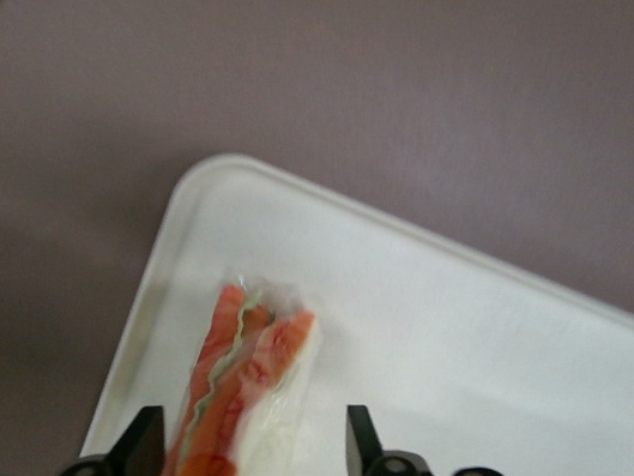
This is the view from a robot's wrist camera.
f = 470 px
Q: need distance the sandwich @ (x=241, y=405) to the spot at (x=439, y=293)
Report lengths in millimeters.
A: About 129 mm, straight-line.
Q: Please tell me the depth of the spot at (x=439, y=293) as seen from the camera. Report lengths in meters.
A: Maybe 0.261 m.
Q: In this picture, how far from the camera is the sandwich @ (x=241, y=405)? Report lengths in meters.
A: I'd estimate 0.188 m.
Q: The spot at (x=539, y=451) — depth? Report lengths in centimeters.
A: Its depth is about 27.5 cm.
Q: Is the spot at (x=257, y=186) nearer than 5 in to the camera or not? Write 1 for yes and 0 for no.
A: 0
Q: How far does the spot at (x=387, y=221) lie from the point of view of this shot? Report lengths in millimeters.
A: Maybe 254 mm.
